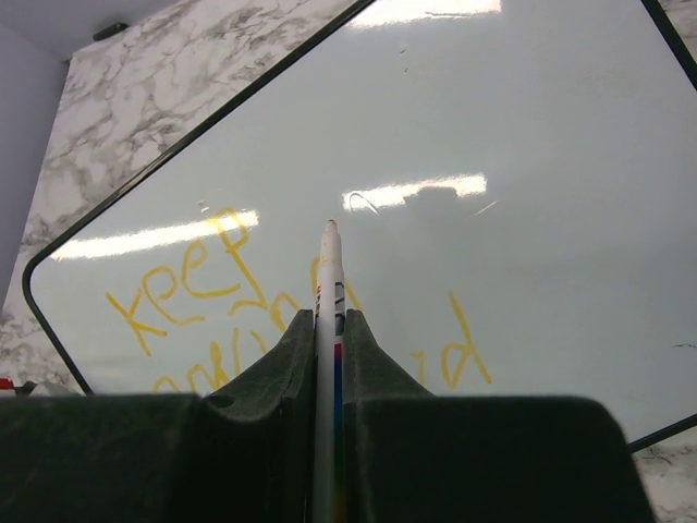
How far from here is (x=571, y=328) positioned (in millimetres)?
237

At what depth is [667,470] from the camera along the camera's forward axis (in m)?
0.252

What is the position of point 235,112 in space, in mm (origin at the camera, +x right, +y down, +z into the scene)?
(-70, -91, 256)

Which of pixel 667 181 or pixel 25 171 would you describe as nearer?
pixel 667 181

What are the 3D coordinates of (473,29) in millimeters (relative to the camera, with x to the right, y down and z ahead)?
(64, -123, 223)

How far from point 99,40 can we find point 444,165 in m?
0.758

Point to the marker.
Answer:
[329,274]

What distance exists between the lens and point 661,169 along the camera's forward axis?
21.5 cm

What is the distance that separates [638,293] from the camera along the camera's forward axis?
227 mm

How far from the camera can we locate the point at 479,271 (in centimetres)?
24.2

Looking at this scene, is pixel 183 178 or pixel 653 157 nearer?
pixel 653 157

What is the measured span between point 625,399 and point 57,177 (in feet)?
2.579

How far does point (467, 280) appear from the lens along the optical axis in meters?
0.244

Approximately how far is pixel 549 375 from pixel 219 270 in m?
0.209

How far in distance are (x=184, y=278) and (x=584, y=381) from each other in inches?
9.88

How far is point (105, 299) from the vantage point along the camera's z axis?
0.964ft

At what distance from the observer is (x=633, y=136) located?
8.48 inches

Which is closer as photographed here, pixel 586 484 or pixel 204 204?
pixel 586 484
